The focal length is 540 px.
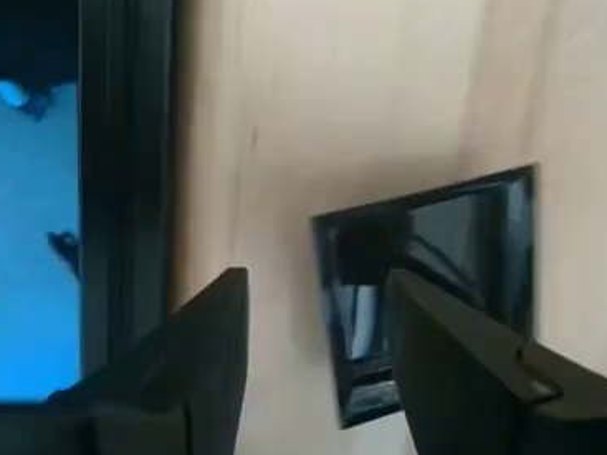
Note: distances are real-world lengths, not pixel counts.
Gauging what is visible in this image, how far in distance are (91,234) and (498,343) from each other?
0.291 ft

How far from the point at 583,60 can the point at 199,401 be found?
0.143m

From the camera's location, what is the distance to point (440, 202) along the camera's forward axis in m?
0.137

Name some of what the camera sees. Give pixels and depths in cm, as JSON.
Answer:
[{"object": "black rail", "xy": [126, 113], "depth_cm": 11.4}]

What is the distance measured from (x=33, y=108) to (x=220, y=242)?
53 millimetres

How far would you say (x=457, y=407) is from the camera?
0.081 m

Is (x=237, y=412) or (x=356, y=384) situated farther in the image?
(x=356, y=384)

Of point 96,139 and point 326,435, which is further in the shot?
point 326,435

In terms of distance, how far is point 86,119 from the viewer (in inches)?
4.46

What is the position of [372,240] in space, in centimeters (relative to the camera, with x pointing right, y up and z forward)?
(1.7, -0.3, 13.5)

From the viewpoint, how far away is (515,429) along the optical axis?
6.6 cm

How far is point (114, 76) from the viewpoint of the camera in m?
0.112

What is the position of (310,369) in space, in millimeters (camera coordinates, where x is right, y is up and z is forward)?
(2, -40, 153)

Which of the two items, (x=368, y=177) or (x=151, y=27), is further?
(x=368, y=177)

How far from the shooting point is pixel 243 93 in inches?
4.98

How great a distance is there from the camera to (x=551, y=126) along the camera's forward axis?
0.510 feet

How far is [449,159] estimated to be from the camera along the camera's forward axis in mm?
148

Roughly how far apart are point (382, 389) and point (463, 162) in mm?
65
